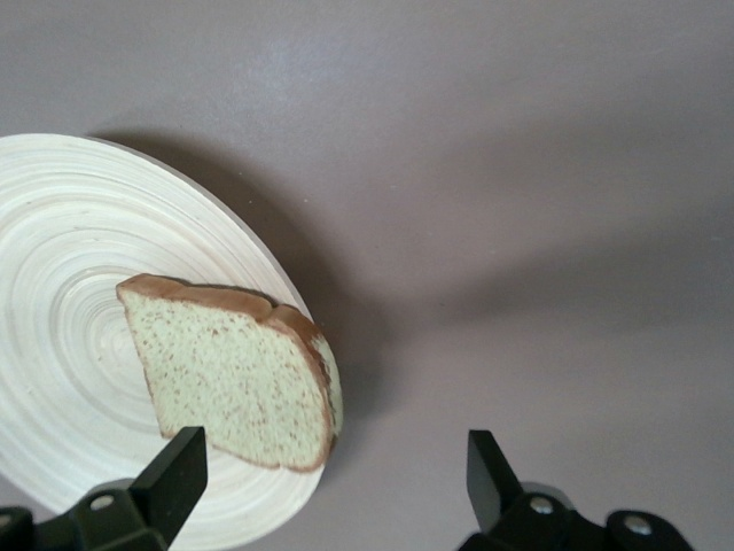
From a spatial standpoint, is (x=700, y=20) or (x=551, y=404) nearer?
(x=700, y=20)

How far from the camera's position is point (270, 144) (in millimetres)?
248

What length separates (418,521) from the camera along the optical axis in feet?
1.068

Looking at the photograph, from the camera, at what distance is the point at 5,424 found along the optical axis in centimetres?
33.4

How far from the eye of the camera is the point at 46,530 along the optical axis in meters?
0.102

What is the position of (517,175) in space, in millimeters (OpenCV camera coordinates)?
(76, -53, 229)

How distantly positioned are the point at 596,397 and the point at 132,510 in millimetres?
251

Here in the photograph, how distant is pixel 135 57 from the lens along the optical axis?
0.245 m

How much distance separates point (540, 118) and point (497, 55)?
3.7cm

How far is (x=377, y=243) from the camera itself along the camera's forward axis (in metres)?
0.257

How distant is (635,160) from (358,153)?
140 mm

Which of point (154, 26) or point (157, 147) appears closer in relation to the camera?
point (154, 26)

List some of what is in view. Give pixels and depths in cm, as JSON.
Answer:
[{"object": "bread", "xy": [235, 369], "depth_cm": 25.3}]

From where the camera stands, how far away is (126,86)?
0.252 meters

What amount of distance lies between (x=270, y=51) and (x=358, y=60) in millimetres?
47

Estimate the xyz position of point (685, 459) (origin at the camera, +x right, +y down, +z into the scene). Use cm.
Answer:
(19.3, 11.1, 26.9)

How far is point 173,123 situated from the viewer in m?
0.255
